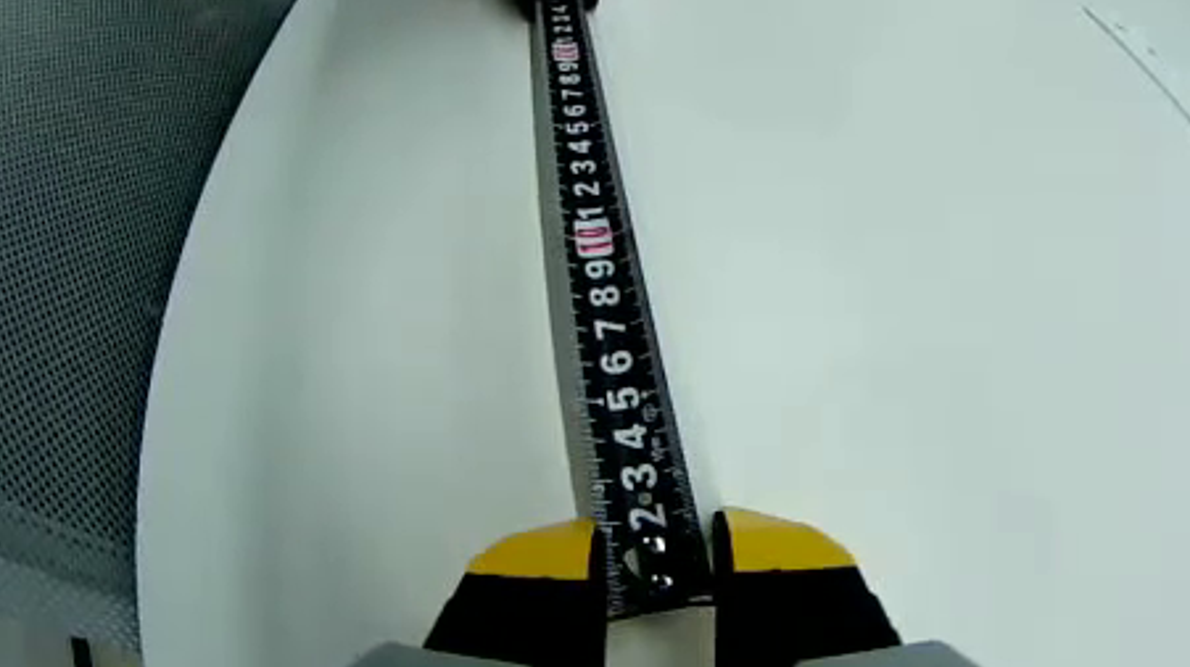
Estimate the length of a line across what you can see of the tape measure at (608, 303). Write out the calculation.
Actual size: about 2.7 cm
Edge pixels: (551, 317), (644, 296)
Apparent size = sqrt((644 - 551)^2 + (317 - 296)^2) = 95 px
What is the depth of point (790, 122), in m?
0.215
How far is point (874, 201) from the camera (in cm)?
19.2
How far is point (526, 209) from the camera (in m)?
0.187
